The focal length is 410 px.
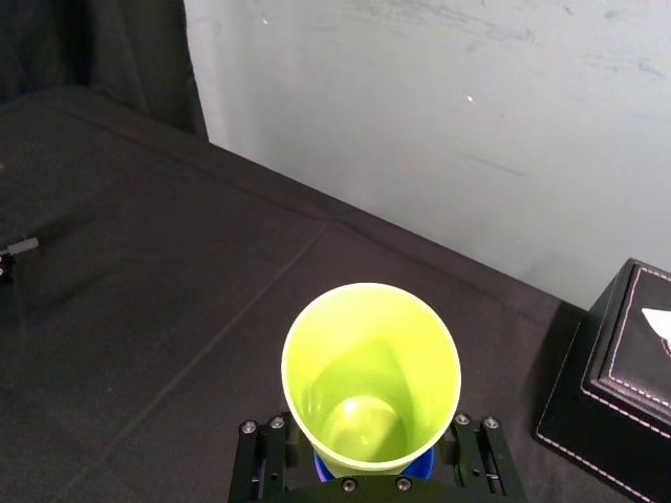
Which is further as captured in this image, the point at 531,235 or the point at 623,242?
the point at 531,235

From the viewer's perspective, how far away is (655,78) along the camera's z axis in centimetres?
46.2

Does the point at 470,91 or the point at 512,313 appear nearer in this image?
the point at 512,313

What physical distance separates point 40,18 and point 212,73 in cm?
32.0

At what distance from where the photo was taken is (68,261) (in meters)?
0.43

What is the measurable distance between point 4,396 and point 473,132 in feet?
2.10

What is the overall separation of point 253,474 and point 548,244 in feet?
2.14

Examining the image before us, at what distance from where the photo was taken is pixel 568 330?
38.0 cm

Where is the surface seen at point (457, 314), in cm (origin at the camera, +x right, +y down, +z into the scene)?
(11.1, 5.4, 39.0)

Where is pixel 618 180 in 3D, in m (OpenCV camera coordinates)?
(0.374, -0.104, 0.549)

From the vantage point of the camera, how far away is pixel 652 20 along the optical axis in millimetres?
436

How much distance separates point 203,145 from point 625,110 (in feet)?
1.79

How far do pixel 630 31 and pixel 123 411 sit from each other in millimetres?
628

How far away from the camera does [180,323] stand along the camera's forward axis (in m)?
0.38

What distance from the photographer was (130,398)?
328mm

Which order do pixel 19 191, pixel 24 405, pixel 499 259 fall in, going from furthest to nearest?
pixel 499 259
pixel 19 191
pixel 24 405

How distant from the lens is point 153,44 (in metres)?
0.72

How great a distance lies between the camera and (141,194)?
50.5cm

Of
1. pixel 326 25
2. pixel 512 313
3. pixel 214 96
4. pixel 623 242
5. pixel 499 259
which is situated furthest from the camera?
pixel 214 96

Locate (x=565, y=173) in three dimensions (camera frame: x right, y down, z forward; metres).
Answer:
(0.322, -0.121, 0.585)

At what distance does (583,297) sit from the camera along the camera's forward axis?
2.249ft

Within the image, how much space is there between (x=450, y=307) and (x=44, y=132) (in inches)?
24.39

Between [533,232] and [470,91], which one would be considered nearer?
[470,91]
